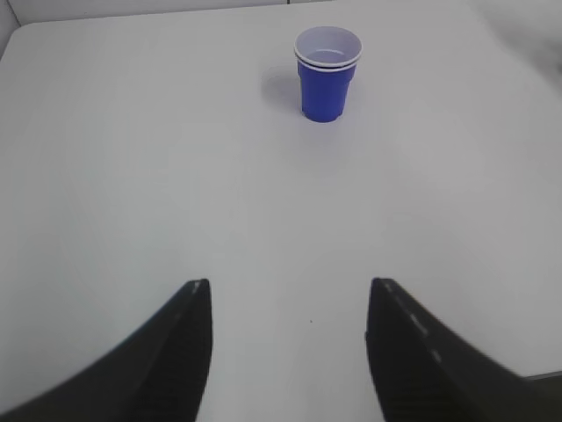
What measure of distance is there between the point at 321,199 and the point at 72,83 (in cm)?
34.6

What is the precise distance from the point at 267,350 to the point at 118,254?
15.8cm

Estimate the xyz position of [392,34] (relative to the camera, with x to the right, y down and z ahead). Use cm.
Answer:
(15.3, -22.4, 60.1)

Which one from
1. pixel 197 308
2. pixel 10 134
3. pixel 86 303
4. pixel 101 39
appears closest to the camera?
pixel 197 308

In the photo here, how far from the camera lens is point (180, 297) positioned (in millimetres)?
104

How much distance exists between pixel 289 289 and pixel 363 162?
0.17m

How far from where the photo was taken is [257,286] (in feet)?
1.19

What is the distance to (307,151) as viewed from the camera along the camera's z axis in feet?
1.52

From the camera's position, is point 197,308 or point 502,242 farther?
point 502,242

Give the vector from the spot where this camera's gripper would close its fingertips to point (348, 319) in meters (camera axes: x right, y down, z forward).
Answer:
(0.051, 0.063, 0.226)

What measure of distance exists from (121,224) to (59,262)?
0.196ft

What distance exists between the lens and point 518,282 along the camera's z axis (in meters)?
0.36

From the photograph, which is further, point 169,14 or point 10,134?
point 169,14

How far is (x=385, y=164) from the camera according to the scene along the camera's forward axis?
450mm

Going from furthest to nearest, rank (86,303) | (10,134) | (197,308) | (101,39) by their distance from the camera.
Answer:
(101,39) → (10,134) → (86,303) → (197,308)

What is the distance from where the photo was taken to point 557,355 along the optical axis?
32.8 centimetres

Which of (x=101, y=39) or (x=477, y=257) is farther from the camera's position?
(x=101, y=39)

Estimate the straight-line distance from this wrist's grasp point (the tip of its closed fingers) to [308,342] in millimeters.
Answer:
229

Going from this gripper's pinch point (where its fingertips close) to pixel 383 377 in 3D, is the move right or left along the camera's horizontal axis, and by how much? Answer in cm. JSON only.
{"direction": "right", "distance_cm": 2.2}

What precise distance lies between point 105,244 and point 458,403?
0.37 metres

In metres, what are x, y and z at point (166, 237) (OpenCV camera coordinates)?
(-0.105, 0.037, 0.394)

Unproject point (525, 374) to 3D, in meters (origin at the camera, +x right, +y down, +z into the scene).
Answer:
(0.180, 0.130, 0.320)

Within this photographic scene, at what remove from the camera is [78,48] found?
58.1 centimetres

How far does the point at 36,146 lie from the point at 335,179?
0.32m

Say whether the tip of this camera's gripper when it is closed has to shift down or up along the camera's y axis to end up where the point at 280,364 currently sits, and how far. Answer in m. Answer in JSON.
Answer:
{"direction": "down", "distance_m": 0.090}

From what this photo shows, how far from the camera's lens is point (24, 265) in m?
0.38

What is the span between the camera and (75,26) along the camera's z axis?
615mm
